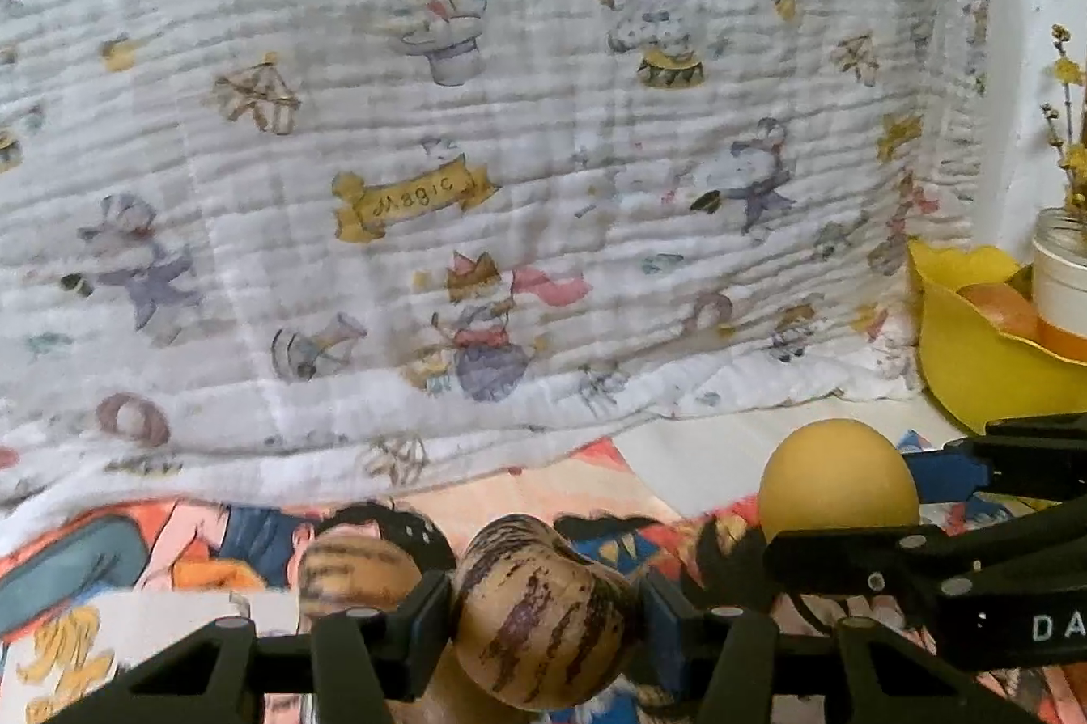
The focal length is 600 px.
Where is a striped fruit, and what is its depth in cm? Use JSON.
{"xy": [545, 623], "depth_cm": 12.9}
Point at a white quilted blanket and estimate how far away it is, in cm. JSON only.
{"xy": [280, 192], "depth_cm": 21.3}
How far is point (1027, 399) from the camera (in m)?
0.28
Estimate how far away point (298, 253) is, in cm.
23.0
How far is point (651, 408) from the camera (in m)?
0.35
